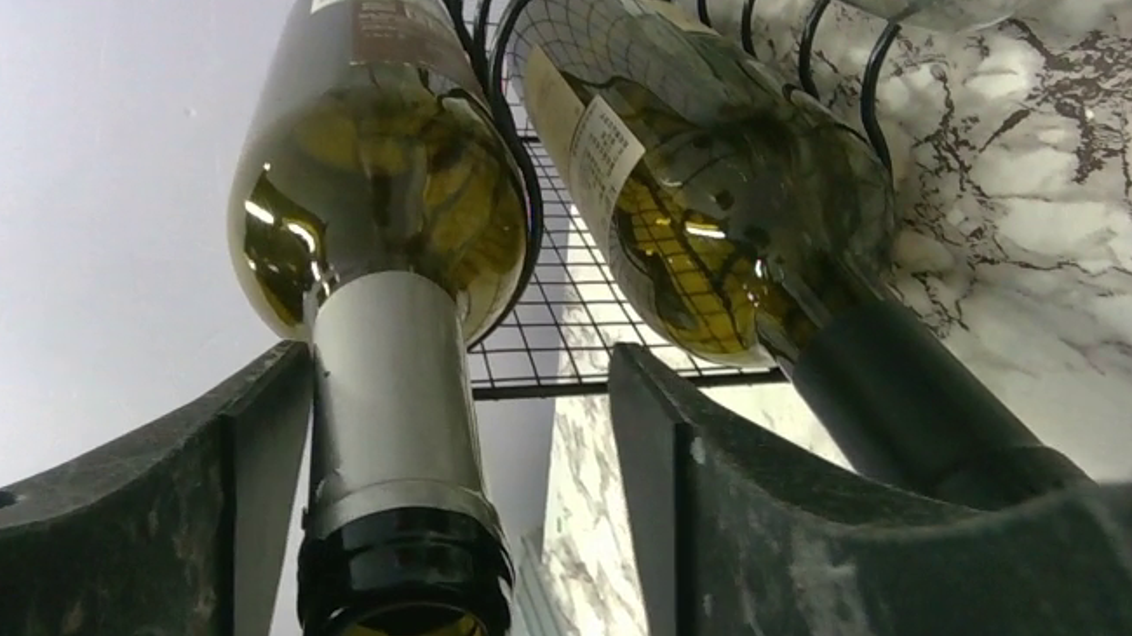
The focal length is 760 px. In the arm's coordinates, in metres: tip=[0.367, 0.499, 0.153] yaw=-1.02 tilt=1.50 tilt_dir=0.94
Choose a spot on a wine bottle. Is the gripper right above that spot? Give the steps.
Wine bottle: pixel (728, 185)
Spot straight below the gripper: (800, 368)
Gap right in the picture ≈ -0.012 m
Gap up in the picture ≈ 0.047 m
Picture right, in the arm's axes = (cos(yaw), sin(yaw)) = (cos(-1.02), sin(-1.02)) = (0.523, -0.852)
Picture up, in the arm's axes = (-sin(yaw), cos(yaw)) = (0.852, 0.523)
Move = gap right × picture right + gap up × picture up = -0.012 × (0.523, -0.852) + 0.047 × (0.852, 0.523) = (0.034, 0.035) m
Target = tip + move = (0.367, 0.499) + (0.034, 0.035) = (0.401, 0.534) m
Distance to move = √(0.034² + 0.035²) = 0.049 m
Lined up (within 0.02 m)? 0.049 ≥ 0.02, so no
